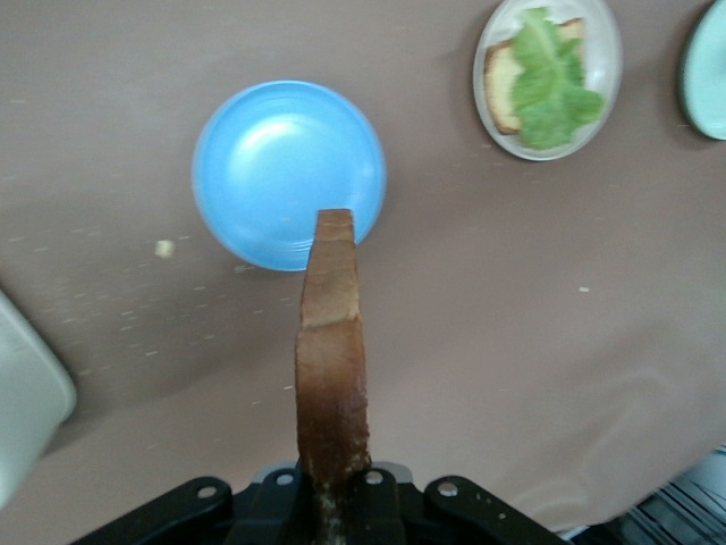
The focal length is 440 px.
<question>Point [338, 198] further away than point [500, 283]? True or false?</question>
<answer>false</answer>
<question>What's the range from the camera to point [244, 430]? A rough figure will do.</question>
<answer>56 cm</answer>
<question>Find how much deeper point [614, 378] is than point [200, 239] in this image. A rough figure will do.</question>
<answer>26 cm</answer>
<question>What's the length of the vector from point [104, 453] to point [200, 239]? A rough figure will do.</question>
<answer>28 cm</answer>
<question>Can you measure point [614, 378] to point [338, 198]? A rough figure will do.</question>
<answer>57 cm</answer>
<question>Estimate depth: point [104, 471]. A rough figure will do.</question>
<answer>52 cm</answer>
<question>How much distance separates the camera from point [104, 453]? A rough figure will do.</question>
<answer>52 cm</answer>
